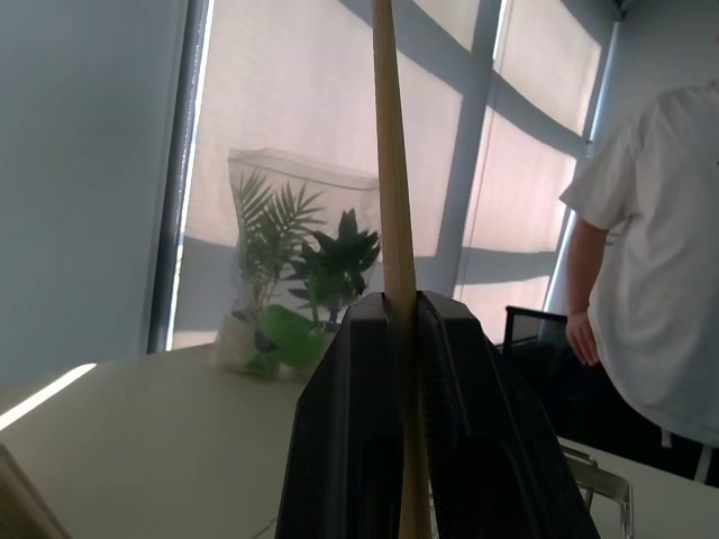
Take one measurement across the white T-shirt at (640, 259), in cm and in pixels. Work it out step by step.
Real size ≈ 60.7 cm
Opposite edges: (640, 115), (640, 413)
Size in the image = 413 - 115 = 298 px
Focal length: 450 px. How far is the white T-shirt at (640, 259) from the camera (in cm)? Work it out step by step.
Distance = focal length · real size / size in the image = 450 · 60.7 / 298 = 91.7 cm
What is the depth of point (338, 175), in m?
0.567
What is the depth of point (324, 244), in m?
0.597
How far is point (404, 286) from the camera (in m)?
0.093
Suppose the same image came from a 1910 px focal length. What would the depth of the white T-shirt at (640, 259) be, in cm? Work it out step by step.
Distance = focal length · real size / size in the image = 1910 · 60.7 / 298 = 389.1 cm
